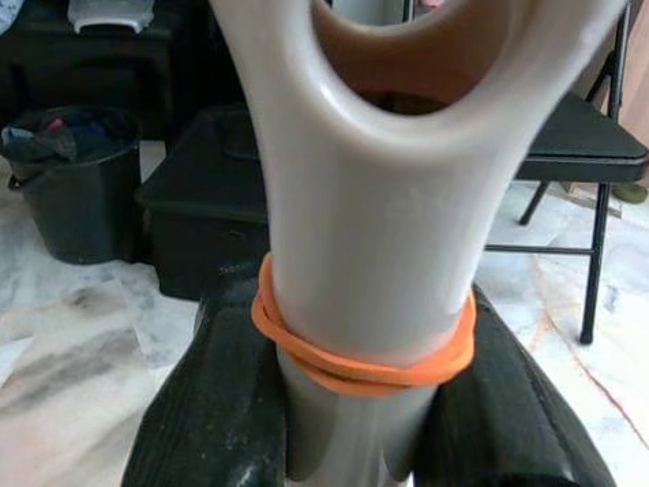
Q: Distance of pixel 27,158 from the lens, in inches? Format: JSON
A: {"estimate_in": 39.8}
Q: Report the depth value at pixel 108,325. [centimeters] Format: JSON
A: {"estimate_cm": 101.9}
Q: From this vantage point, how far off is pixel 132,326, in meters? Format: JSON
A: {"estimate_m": 1.022}
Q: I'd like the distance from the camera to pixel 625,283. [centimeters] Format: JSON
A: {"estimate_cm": 121.2}
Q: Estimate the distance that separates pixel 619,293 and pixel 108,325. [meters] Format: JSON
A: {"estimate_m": 1.047}
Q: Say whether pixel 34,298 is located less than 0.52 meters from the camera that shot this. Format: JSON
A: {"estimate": false}
